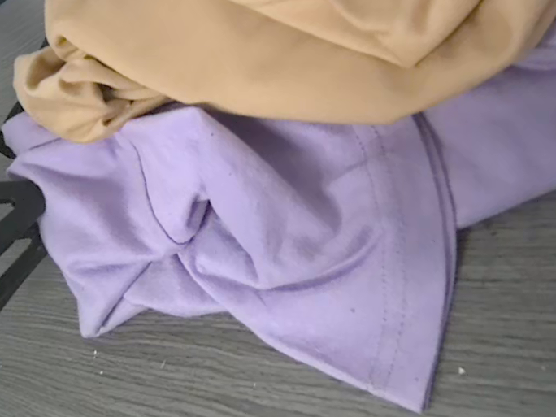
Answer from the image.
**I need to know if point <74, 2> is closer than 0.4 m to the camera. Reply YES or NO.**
YES

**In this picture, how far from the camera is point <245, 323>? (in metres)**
Around 0.223 m

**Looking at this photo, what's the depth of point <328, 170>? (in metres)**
Around 0.188 m

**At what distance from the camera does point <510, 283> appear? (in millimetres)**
Around 159 mm

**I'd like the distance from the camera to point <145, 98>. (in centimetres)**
Around 22.6 cm

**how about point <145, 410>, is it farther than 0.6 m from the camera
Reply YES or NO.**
NO

